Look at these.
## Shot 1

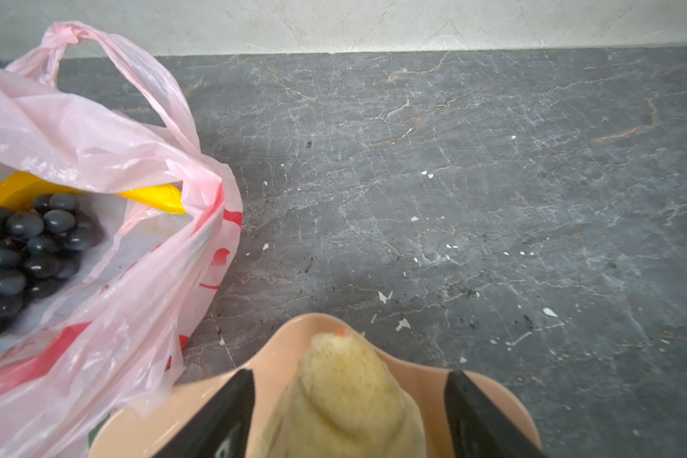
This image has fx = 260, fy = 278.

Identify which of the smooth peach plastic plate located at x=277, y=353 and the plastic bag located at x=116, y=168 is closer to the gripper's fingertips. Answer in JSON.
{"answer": "smooth peach plastic plate"}

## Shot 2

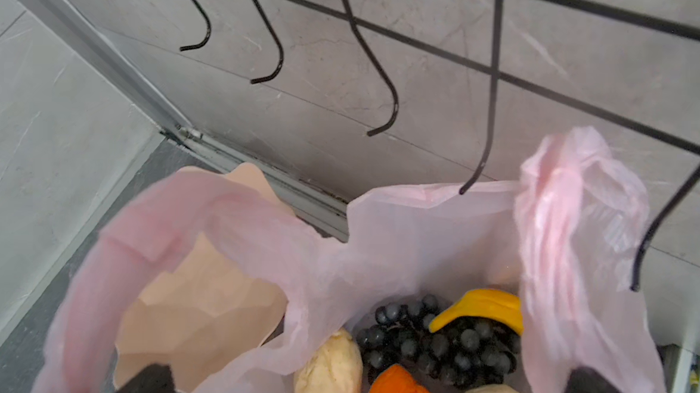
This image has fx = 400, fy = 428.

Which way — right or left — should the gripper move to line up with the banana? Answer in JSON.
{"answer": "right"}

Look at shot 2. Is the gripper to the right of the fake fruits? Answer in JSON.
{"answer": false}

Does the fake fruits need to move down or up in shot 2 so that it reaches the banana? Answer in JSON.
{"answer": "up"}

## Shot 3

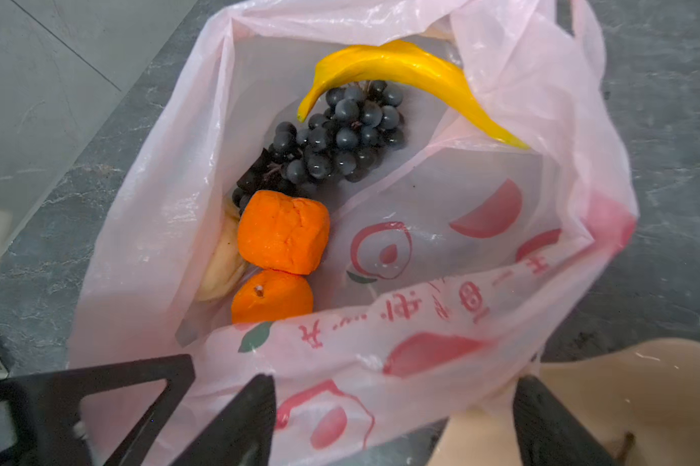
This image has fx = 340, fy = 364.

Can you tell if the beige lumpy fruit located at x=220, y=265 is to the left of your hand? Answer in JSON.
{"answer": true}

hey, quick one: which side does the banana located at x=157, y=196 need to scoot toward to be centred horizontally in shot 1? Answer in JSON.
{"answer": "right"}

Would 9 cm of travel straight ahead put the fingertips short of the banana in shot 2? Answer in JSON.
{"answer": true}

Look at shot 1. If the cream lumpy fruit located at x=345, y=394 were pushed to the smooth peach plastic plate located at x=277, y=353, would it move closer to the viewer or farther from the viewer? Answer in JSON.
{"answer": "farther"}

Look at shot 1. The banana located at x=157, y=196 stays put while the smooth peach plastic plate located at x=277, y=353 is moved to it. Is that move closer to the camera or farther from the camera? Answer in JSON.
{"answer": "farther"}

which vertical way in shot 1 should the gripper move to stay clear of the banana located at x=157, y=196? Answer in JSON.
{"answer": "down"}

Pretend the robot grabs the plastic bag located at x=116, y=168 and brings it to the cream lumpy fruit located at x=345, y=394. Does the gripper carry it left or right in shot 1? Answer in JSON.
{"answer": "right"}

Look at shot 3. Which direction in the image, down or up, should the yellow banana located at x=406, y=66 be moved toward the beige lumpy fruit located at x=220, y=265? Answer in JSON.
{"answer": "down"}

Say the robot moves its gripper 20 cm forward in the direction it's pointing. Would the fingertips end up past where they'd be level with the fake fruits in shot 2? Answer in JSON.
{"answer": true}

